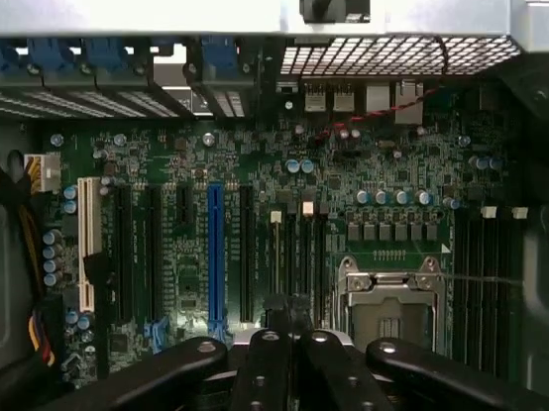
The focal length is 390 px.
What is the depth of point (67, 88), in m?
0.155
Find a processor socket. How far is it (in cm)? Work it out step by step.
Pixel: (388, 304)
Edge pixels: (337, 305), (445, 305)
Apparent span = 445 - 337 = 108 px
Real span ≈ 7.4 cm
Distance from the camera = focal length × real span / apparent span = 390 × 7.4 / 108 = 26.7 cm
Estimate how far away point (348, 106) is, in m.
0.242
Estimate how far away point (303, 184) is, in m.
0.259
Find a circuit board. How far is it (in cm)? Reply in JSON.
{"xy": [371, 195], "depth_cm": 25.9}
